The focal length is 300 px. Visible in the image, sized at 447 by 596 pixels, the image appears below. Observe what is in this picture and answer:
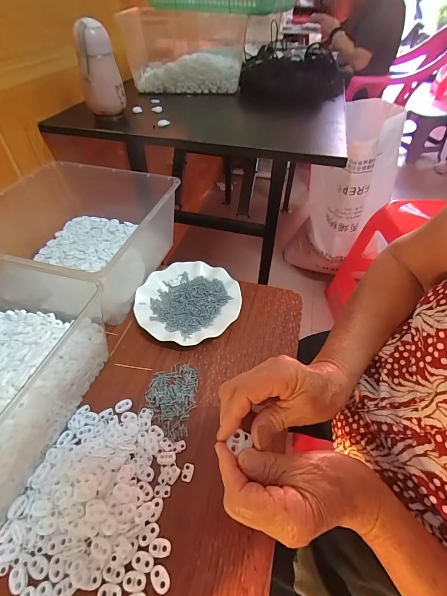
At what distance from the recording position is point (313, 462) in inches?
8.99

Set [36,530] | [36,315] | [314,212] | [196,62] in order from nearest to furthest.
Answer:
[36,530], [36,315], [196,62], [314,212]

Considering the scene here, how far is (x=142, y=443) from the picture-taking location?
1.274 ft

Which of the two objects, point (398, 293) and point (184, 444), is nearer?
point (398, 293)

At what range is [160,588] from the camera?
0.30 m

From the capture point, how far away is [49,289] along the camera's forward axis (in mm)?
529

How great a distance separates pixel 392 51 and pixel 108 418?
2.10 metres

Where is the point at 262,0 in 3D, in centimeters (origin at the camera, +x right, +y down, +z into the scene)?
(9.1, -68.3, 67.0)

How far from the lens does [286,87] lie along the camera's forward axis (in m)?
0.76

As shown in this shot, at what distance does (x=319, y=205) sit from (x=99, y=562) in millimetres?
1127

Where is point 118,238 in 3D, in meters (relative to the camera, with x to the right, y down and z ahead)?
(-0.225, -0.129, 0.644)

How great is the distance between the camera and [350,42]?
1.47m

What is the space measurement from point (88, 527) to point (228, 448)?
203mm

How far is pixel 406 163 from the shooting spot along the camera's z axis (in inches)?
88.18

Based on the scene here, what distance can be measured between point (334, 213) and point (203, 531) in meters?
1.01

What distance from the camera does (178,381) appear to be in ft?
1.47

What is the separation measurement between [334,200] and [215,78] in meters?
0.55

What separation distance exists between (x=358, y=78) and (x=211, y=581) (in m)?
1.93

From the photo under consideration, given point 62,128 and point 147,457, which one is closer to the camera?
point 147,457

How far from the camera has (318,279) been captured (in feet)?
4.39

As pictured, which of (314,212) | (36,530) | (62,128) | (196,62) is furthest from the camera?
(314,212)

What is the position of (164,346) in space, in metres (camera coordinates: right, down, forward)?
(-0.097, 0.079, 0.496)
